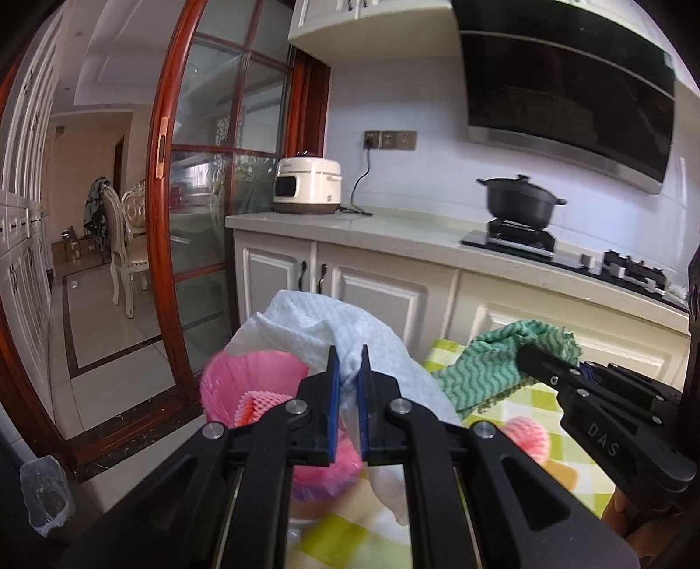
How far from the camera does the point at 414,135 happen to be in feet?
3.349

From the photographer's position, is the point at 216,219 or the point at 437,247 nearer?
the point at 437,247

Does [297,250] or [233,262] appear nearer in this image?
[297,250]

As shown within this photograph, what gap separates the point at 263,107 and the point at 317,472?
1.340m

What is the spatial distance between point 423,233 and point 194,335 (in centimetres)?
99.7

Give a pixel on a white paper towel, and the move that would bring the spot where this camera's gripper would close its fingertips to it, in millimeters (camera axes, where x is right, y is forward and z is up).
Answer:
(315,324), offset (-16, 1, 17)

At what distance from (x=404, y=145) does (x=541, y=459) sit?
1190 millimetres

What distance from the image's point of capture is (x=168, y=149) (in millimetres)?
680

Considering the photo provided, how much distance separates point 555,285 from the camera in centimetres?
42.2

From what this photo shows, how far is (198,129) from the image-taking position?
78.2 centimetres

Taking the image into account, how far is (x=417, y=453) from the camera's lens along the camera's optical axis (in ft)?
0.185

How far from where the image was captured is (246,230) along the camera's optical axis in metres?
0.862

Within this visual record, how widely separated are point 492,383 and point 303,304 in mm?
128

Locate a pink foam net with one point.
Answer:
[525,433]

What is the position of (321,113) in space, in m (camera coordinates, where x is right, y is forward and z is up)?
(-0.142, 1.168, 0.893)

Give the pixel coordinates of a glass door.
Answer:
(205,218)

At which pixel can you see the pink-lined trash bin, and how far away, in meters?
(249, 381), 0.387 meters

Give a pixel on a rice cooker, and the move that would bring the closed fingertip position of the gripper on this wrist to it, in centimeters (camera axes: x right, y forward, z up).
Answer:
(306, 185), offset (-15.8, 80.4, 41.0)

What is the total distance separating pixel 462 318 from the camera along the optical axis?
1.884 feet

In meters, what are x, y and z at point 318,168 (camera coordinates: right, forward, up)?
(-0.114, 0.942, 0.448)

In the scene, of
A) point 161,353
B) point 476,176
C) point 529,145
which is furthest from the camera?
point 161,353

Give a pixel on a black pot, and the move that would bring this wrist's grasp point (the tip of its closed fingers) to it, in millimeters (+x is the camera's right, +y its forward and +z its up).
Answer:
(520, 201), offset (462, 465, 268)

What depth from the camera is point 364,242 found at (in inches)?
24.61
